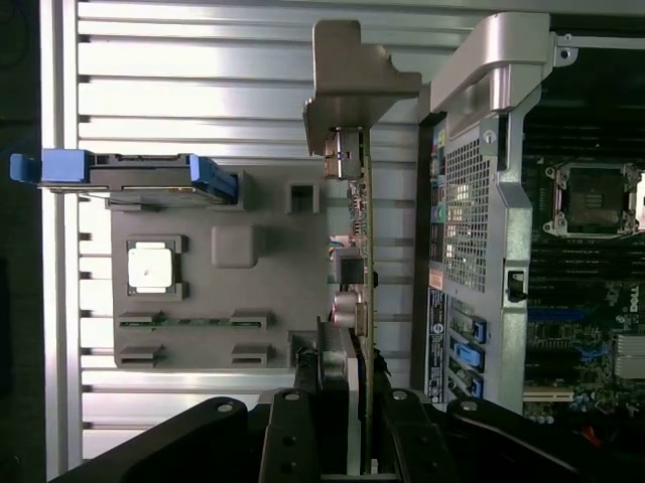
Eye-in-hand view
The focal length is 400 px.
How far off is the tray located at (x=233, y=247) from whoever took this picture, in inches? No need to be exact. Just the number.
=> 10
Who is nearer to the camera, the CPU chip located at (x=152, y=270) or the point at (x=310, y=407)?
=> point at (x=310, y=407)
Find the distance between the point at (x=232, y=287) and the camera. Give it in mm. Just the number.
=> 405
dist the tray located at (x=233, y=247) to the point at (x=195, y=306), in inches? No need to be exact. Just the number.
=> 7
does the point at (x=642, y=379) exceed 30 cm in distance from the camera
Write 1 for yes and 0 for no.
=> 1
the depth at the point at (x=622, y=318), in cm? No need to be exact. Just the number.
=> 40
